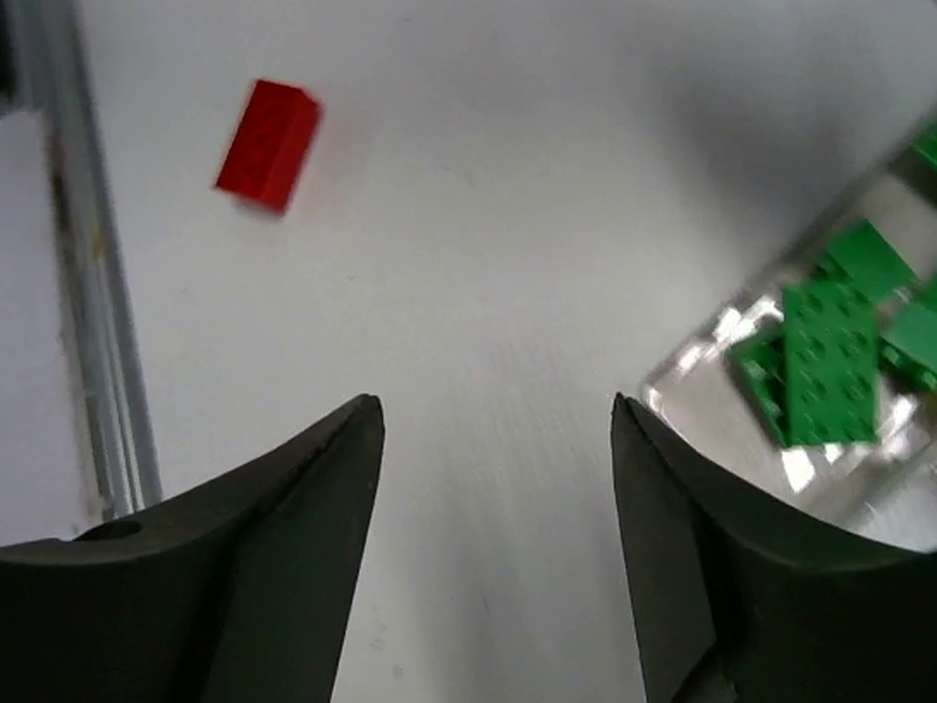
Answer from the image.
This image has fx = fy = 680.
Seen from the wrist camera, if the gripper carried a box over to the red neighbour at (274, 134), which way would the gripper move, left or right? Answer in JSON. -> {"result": "left"}
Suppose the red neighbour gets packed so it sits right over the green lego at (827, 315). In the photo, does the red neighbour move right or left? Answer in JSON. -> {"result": "right"}
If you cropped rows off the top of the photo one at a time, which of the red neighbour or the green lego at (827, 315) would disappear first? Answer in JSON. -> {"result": "the red neighbour"}
